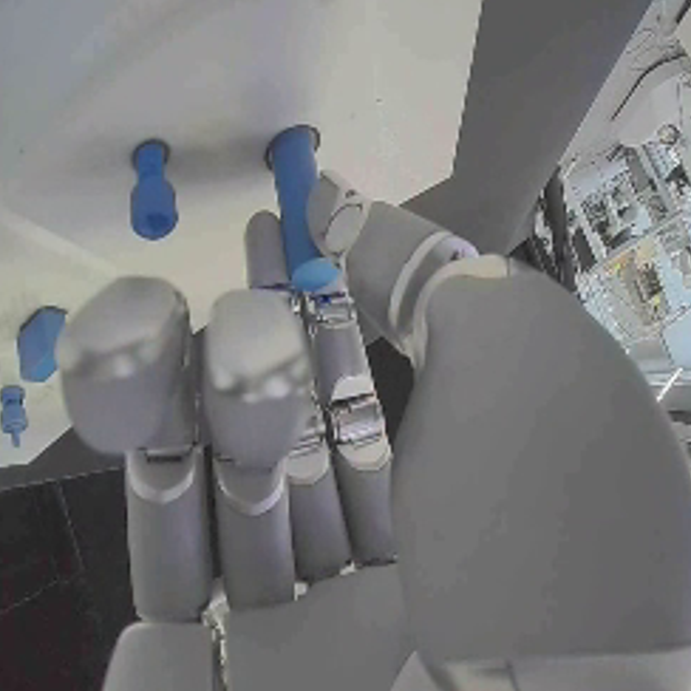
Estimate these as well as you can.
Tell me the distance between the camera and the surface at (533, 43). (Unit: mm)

148

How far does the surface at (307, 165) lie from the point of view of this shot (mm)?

126

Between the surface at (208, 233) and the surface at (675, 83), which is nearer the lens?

surface at (208, 233)

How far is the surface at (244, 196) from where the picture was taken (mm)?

153

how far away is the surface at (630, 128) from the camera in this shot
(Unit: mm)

2009

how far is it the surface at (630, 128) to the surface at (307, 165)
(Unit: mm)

2971

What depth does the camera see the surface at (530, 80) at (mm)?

177

